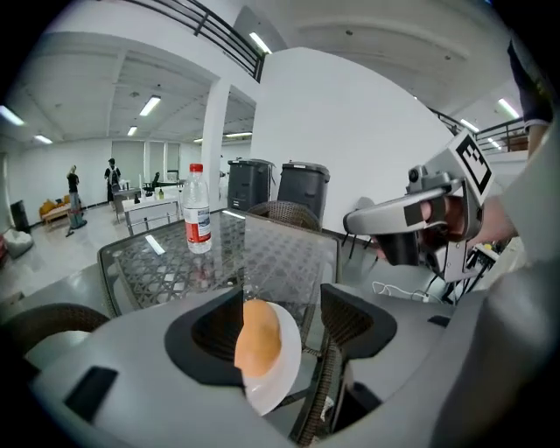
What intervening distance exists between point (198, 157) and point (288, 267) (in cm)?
680.8

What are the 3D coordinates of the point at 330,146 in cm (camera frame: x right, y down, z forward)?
(75.6, -117.8, 178.9)

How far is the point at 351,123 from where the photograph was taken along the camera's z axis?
1.558 meters

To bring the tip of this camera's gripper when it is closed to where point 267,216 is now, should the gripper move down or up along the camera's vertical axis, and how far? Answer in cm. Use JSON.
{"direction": "up", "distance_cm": 10.4}

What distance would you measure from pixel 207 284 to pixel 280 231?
0.339 meters

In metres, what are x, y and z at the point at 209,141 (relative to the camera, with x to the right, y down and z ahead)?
(-1.018, -1.174, 1.577)

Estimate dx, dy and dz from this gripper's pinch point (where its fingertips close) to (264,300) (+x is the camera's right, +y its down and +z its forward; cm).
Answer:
(-4.0, 9.9, 12.7)

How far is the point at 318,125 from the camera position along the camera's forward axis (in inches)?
69.11

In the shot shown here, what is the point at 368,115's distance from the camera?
141.1cm

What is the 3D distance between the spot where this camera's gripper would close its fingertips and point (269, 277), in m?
0.203

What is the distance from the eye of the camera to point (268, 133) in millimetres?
2115

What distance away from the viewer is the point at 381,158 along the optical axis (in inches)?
60.65

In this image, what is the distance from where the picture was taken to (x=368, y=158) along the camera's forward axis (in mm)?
1616

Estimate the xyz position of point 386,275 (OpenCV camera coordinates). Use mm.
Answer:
(1259, 621, 1273)

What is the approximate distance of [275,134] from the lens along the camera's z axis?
2.070m

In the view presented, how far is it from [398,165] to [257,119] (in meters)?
2.527

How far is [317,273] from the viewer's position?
0.326 m

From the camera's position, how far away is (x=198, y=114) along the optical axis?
2664 mm

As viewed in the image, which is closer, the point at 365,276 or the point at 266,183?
the point at 365,276

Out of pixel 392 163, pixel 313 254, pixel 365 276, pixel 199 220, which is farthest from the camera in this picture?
pixel 392 163

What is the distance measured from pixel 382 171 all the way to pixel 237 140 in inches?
199.58

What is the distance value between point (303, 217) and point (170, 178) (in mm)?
6317

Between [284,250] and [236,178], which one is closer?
[284,250]

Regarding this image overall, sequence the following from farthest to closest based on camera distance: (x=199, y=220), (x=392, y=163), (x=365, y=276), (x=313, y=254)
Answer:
(x=392, y=163), (x=365, y=276), (x=313, y=254), (x=199, y=220)

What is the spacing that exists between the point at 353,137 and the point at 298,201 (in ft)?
4.464

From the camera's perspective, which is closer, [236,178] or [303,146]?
[236,178]

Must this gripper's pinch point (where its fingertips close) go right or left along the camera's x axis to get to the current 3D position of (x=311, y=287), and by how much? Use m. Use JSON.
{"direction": "right", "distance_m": 0.063}
